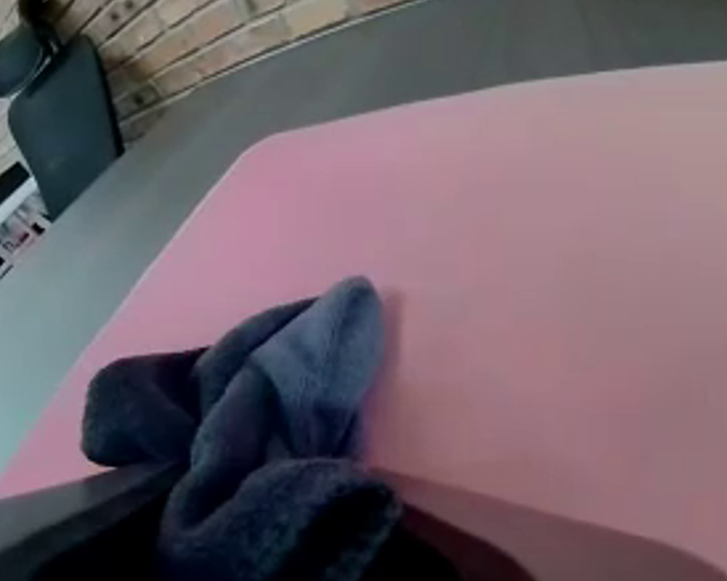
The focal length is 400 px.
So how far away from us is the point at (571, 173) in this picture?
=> 17 centimeters
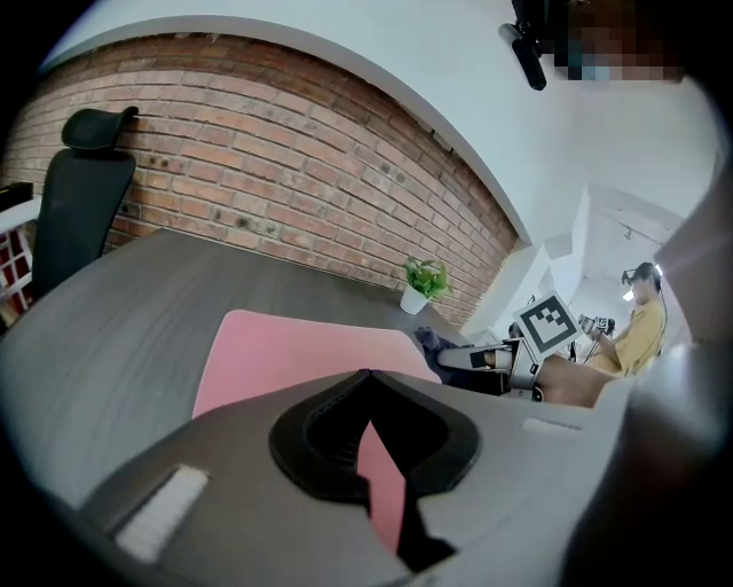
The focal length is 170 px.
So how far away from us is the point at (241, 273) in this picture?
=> 39 centimeters
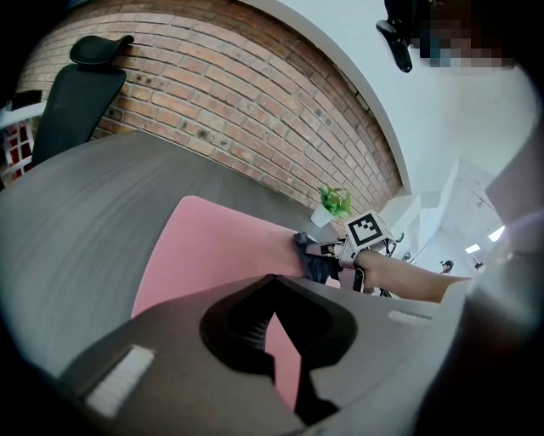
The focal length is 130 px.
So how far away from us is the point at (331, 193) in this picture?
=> 59 centimeters
